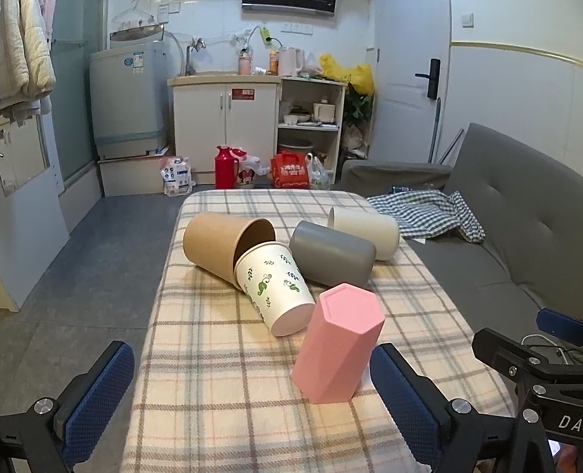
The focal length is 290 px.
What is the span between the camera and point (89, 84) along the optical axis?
142.7 centimetres

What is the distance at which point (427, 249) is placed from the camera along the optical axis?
89.5 centimetres

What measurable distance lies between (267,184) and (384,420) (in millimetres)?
1909

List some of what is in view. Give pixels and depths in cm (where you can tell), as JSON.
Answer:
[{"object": "pink hexagonal cup", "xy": [336, 344], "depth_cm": 19.4}, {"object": "grey cup", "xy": [332, 253], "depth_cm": 33.9}, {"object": "plaid-covered table", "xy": [223, 411], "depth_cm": 20.8}, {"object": "white leaf-print paper cup", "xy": [273, 289], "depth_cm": 27.6}, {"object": "cream cup", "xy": [363, 232]}, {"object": "brown paper cup", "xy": [225, 244], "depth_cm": 30.8}]

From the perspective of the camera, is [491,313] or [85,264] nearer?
[491,313]

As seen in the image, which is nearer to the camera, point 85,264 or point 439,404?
point 439,404

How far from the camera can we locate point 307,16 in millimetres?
1838

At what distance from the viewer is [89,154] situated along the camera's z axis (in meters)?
1.569

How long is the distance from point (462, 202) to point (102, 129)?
6.926ft

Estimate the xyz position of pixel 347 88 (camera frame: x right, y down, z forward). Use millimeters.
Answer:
(444, -1104, 1943)

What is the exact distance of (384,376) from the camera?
0.316 ft

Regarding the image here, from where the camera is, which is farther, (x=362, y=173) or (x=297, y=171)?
(x=297, y=171)

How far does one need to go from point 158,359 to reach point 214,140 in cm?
185.2

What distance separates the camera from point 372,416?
8.57 inches

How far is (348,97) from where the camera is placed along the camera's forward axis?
2002mm

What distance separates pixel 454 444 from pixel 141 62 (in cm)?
200.7

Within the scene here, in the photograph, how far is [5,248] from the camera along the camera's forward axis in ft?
2.395

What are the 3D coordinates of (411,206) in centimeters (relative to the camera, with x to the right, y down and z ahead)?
(47.4, -12.5, 107.2)
